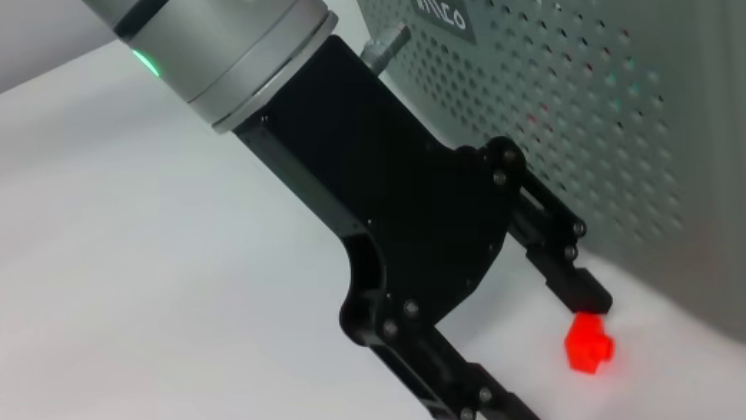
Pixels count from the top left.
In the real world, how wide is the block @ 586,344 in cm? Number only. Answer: 1.7
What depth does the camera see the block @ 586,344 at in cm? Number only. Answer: 31.9
